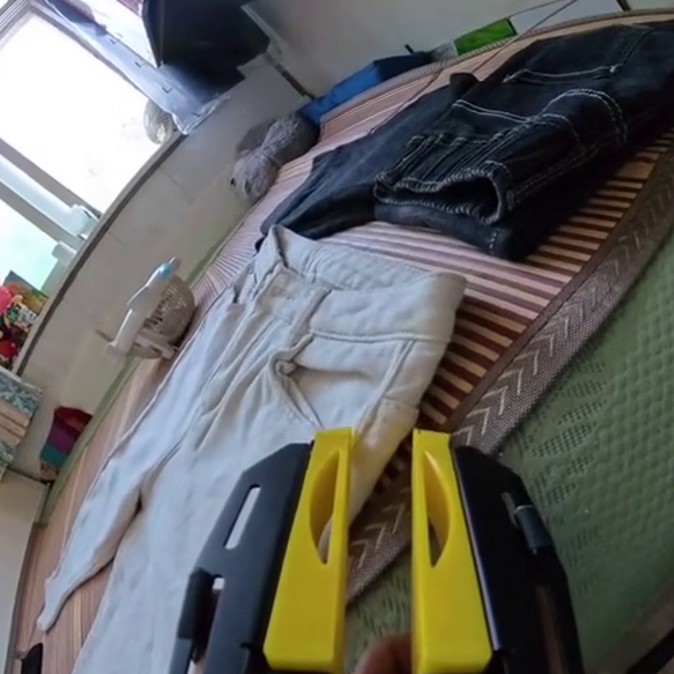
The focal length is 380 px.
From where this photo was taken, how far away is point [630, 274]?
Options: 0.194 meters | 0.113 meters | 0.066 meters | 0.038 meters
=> 0.194 meters
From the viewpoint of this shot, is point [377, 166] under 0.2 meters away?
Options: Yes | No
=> No
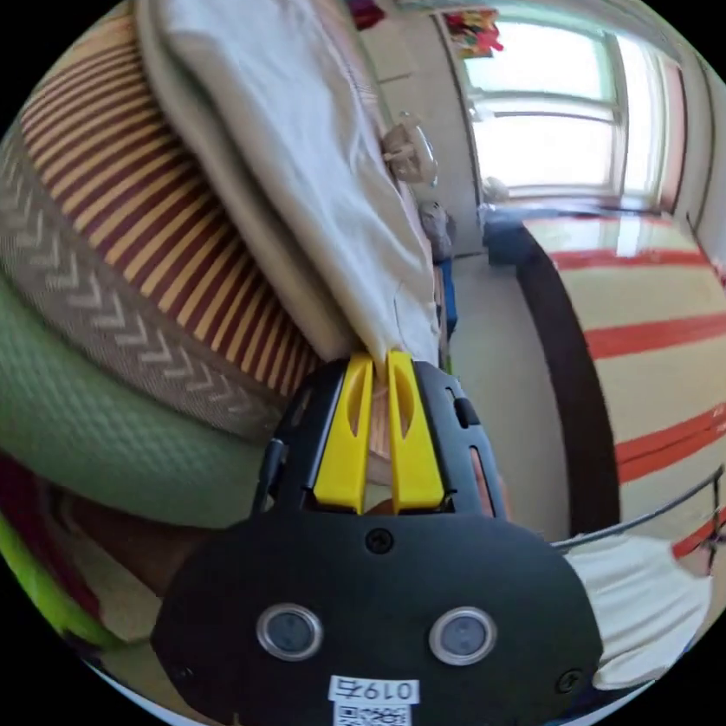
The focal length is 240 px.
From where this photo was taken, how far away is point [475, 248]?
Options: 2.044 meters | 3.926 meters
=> 2.044 meters
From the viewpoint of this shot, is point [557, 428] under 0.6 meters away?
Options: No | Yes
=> No
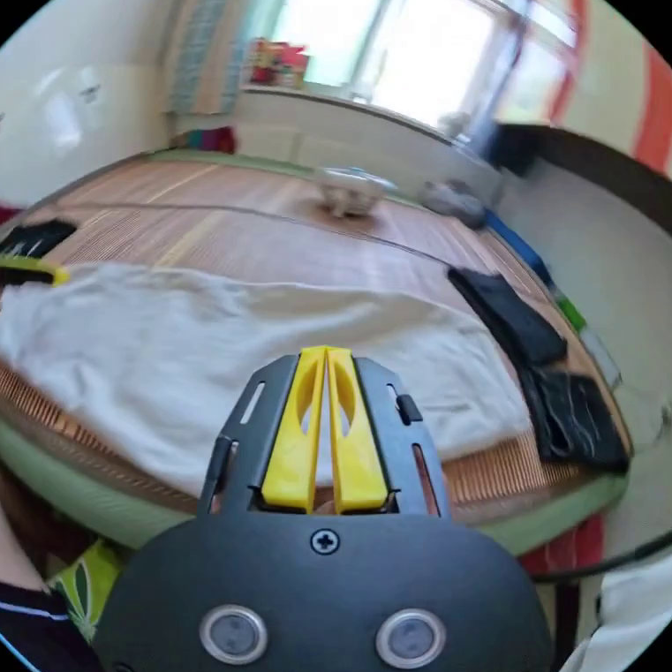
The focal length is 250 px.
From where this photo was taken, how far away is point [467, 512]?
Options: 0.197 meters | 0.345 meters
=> 0.345 meters
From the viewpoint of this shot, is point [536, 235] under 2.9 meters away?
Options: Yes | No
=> Yes
